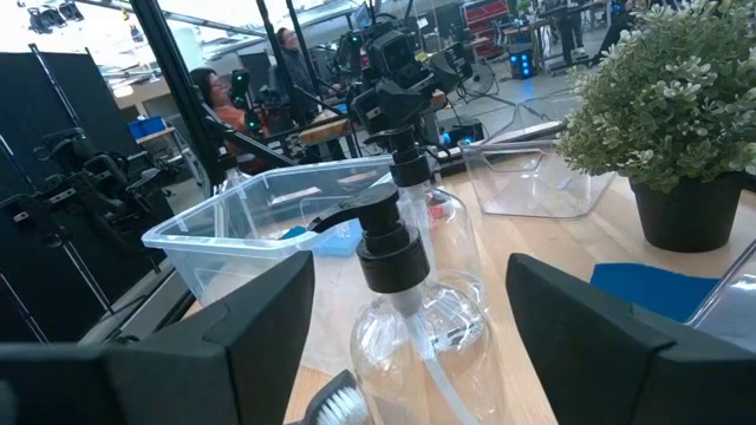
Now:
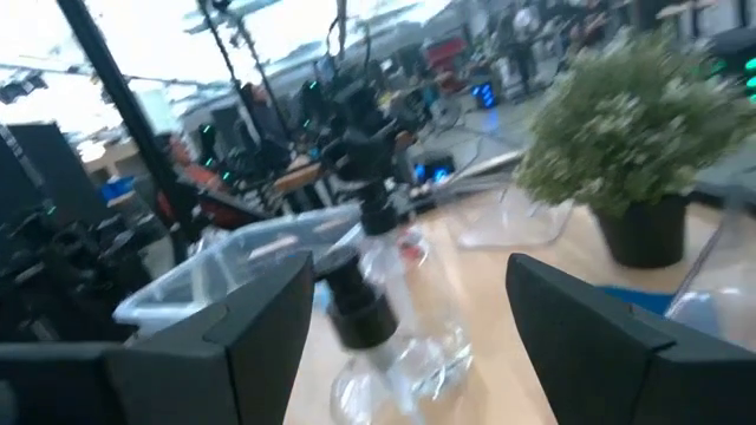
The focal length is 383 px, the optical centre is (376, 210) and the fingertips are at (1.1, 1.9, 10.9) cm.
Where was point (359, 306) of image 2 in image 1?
[390, 249]
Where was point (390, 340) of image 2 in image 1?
[417, 288]
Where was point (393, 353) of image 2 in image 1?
[420, 300]
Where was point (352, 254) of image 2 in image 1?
[390, 192]
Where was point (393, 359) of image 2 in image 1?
[419, 306]
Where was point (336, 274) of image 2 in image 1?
[372, 210]
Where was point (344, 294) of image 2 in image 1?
[376, 234]
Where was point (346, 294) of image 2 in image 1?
[379, 234]
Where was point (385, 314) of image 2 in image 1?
[418, 259]
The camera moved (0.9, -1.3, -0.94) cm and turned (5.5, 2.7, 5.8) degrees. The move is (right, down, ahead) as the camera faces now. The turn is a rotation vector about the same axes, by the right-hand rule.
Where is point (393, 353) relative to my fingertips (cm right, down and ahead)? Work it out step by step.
In image 1: (420, 300)
Lens distortion: small
With the camera's turn undone = (420, 300) rotated by (-5.5, -2.7, -5.8) degrees = (414, 335)
Shift in x = 414 − 393 = 21 px
Pixels from centre = 414 − 376 = 38 px
Depth = (focal length × move right − pixels from centre × move ahead) / shift = (383 × 0.9 − 38 × (-0.94)) / 21 = (344.7 − (-35.72)) / 21 = 380.42 / 21 = 18.1 cm
Right of the camera = (x − centre x) × depth / focal length = (393 − 376) × 18.1 / 383 = 0.8 cm
Down from the camera = (y − centre y) × depth / focal length = (353 − 210) × 18.1 / 383 = 6.8 cm
Offset = (right, down, depth) − fingertips = (0.8, 6.8, 18.1) − (1.1, 1.9, 10.9) = (-0.3, 4.9, 7.2) cm
If I closed now, would that point be between the fingertips? no
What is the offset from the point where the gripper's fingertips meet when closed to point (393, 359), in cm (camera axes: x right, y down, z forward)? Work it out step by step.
In image 1: (419, 306)
Lens distortion: small
With the camera's turn undone = (419, 306) rotated by (-5.5, -2.7, -5.8) degrees = (413, 341)
Shift in x = 413 − 393 = 20 px
Pixels from centre = 413 − 376 = 37 px
Depth = (focal length × move right − pixels from centre × move ahead) / shift = (383 × 0.9 − 37 × (-0.94)) / 20 = (344.7 − (-34.78)) / 20 = 379.48 / 20 = 19.0 cm
Right of the camera = (x − centre x) × depth / focal length = (393 − 376) × 19.0 / 383 = 0.8 cm
Down from the camera = (y − centre y) × depth / focal length = (359 − 210) × 19.0 / 383 = 7.4 cm
Offset = (right, down, depth) − fingertips = (0.8, 7.4, 19.0) − (1.1, 1.9, 10.9) = (-0.3, 5.5, 8.1) cm
If I closed now, would that point be between the fingertips? no
